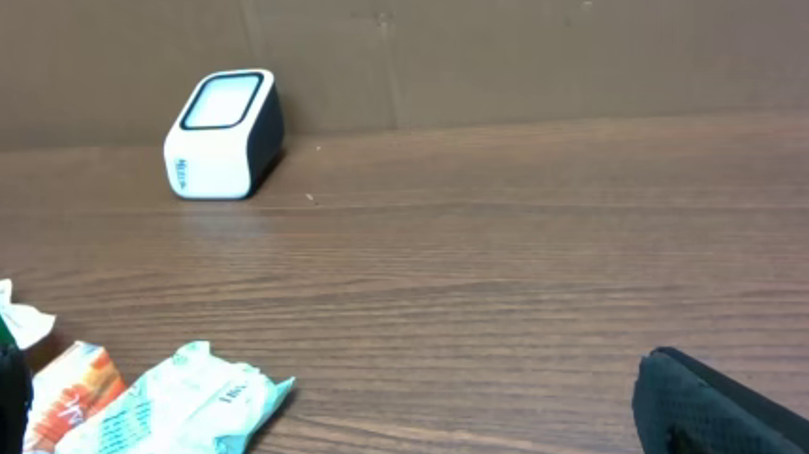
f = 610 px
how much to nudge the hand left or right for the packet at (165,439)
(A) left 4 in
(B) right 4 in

(A)

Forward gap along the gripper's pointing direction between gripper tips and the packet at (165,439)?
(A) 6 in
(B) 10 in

(A)

